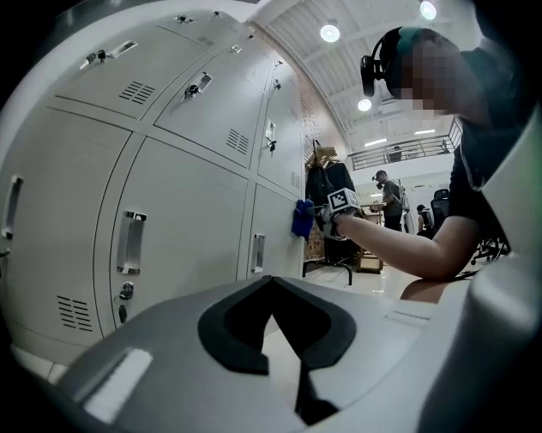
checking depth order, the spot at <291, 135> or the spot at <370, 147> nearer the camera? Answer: The spot at <291, 135>.
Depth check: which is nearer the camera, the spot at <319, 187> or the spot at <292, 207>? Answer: The spot at <292, 207>.
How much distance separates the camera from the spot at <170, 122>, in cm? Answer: 20.0 cm.
